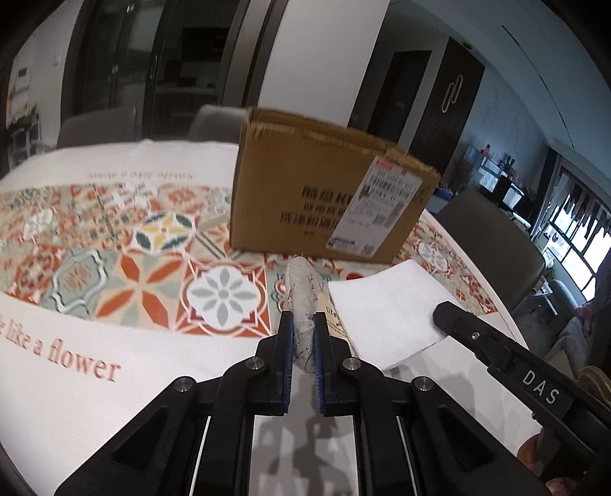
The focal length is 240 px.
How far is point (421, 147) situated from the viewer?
7.256 feet

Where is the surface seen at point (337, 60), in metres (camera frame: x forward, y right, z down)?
(1.018, 0.205, -1.193)

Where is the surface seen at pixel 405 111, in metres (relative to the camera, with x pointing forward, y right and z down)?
(2.261, 1.265, -1.825)

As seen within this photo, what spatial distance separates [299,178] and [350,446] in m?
0.244

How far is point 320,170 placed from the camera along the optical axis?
216 mm

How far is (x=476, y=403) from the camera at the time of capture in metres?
0.179

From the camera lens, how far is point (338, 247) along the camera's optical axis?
293 millimetres

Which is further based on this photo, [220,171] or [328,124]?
[220,171]

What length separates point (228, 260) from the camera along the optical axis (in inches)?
10.27

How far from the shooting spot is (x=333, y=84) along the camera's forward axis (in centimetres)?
113.2

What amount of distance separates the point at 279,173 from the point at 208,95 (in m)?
3.279

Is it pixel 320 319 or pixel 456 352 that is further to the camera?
pixel 456 352

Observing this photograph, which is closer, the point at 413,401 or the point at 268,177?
the point at 413,401

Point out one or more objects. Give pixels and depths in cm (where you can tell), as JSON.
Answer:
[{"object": "white towel", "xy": [385, 305], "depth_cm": 16.0}, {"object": "box", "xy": [306, 206], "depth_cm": 24.3}, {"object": "table", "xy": [113, 382]}]

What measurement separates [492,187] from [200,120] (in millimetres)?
3875

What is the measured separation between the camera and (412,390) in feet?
0.209

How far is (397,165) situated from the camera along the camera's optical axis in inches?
8.70

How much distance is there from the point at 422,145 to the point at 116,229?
2.835m
